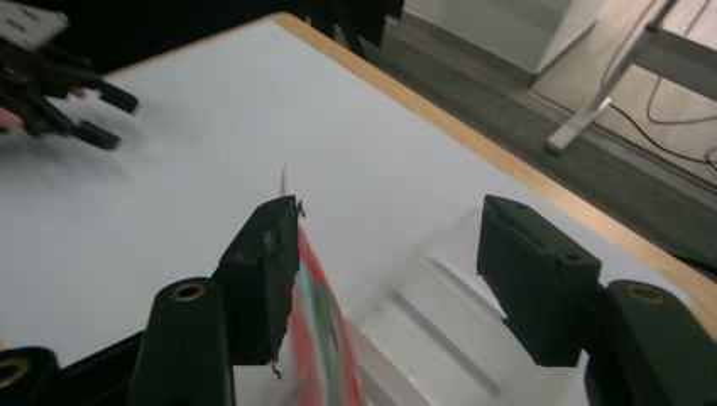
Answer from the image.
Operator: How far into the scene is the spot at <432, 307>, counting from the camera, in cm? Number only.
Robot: 35.8
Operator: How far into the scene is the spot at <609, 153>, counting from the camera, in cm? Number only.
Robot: 144.9
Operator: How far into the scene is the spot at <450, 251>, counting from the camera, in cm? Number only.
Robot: 37.9
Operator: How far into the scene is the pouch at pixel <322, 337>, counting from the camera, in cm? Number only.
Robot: 32.1
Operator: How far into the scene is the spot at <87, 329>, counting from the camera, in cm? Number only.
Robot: 31.9
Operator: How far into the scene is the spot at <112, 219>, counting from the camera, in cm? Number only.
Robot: 38.4
